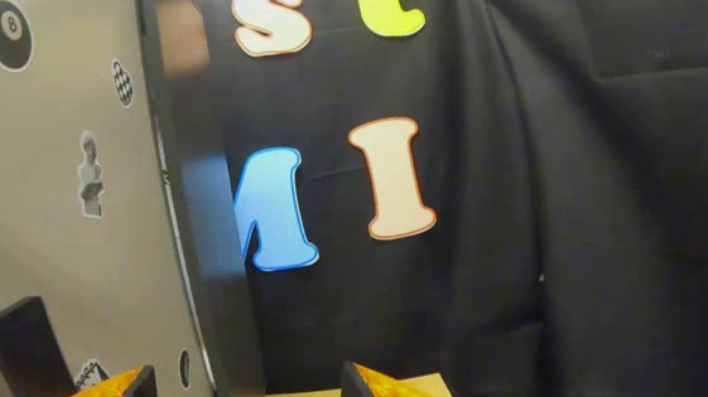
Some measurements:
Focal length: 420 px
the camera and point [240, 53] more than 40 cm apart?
Yes.
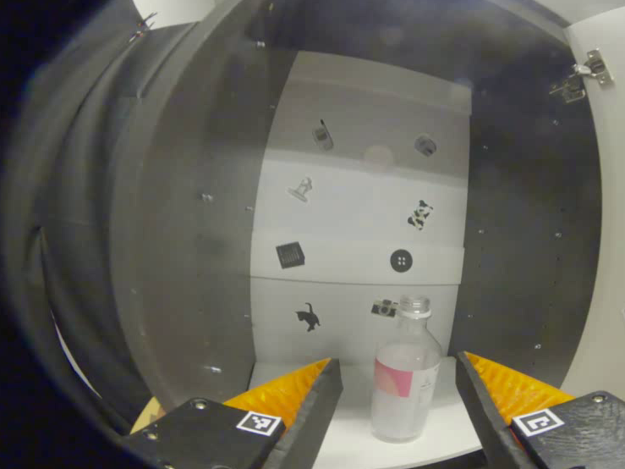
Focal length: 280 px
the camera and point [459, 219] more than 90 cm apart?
No.
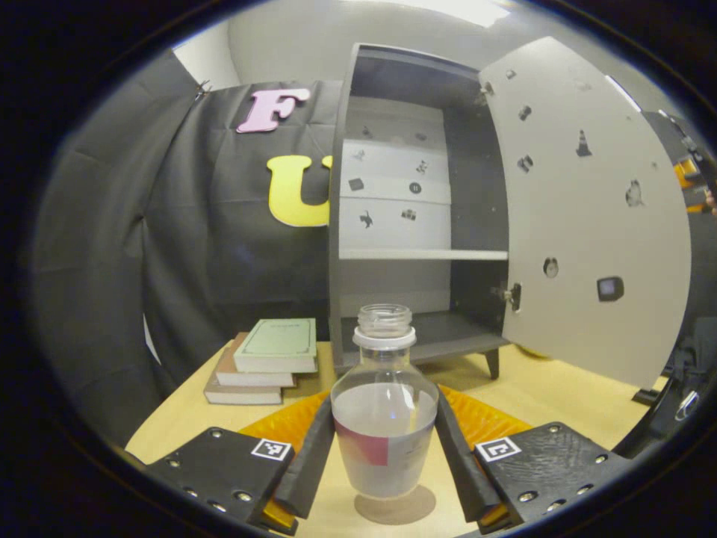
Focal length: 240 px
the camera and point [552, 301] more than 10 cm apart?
Yes.
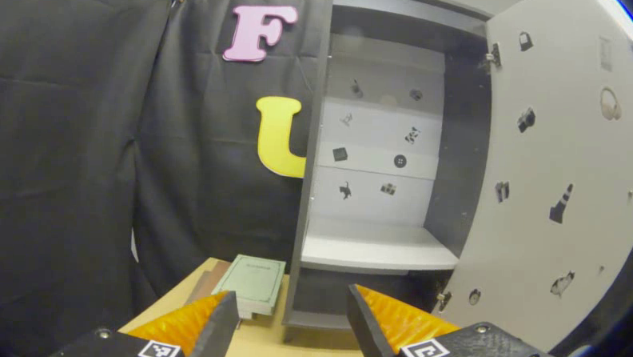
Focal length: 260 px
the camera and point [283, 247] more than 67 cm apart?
Yes.
